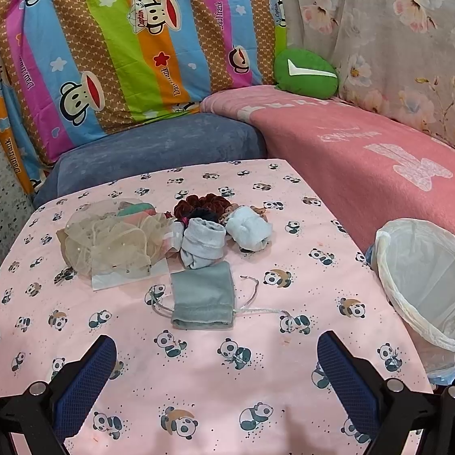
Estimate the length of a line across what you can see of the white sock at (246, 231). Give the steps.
Actual size: about 4.7 cm
Opposite edges: (237, 243), (259, 215)
Size in pixels = sqrt((259 - 237)^2 + (243 - 215)^2) = 36 px
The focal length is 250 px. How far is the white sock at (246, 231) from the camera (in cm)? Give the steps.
Depth = focal length * actual size / size in pixels = 250 * 4.7 / 36 = 32.6 cm
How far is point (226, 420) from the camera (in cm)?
19.8
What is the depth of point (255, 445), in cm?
17.8
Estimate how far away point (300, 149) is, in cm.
63.4
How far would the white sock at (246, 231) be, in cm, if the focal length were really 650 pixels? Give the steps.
Depth = focal length * actual size / size in pixels = 650 * 4.7 / 36 = 84.9 cm
